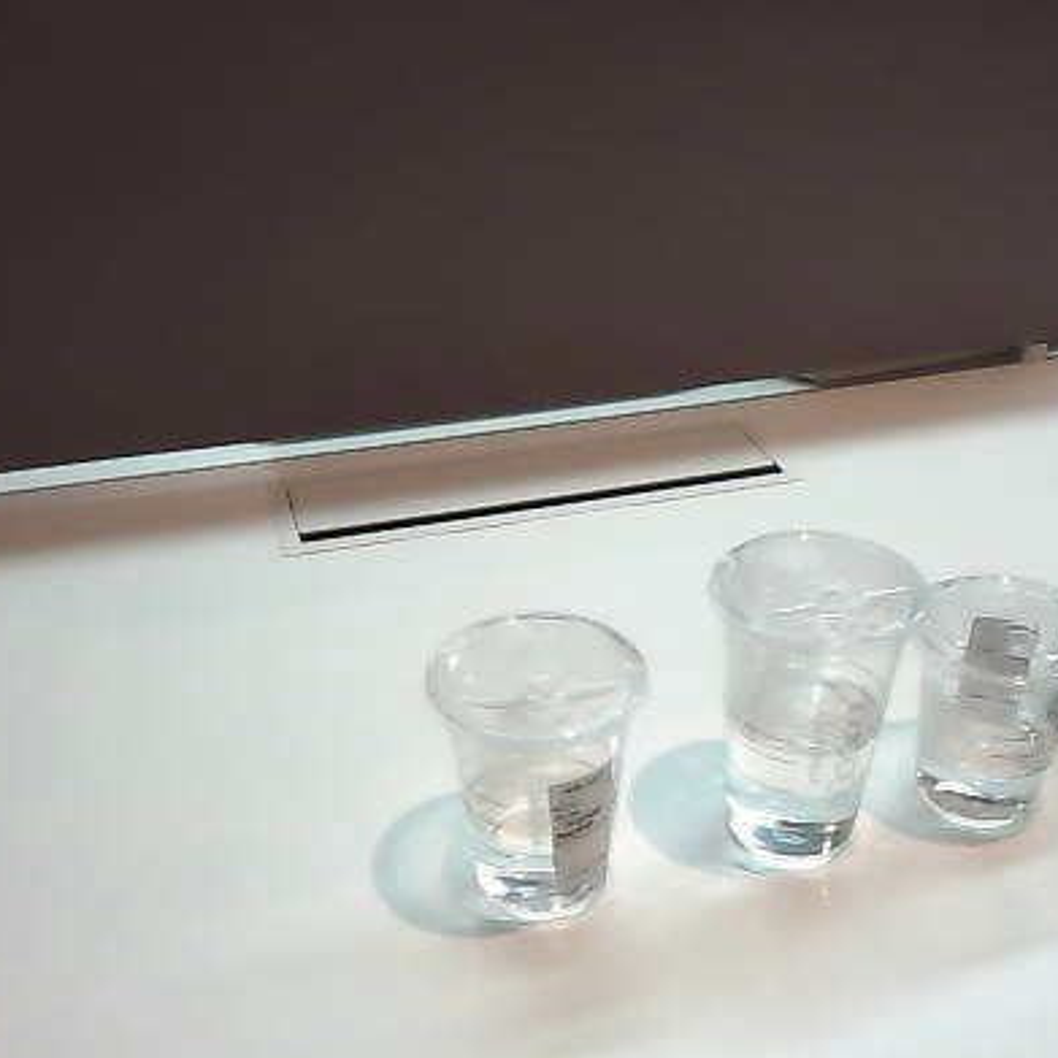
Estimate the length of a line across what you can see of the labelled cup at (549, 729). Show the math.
Physical size ~ 14.0 cm
Endpoints: (520, 614), (593, 899)
Apparent size = sqrt((593 - 520)**2 + (899 - 614)**2) = 294 px
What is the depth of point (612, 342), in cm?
100.3
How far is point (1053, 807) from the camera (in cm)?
64.3
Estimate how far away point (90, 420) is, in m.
0.910
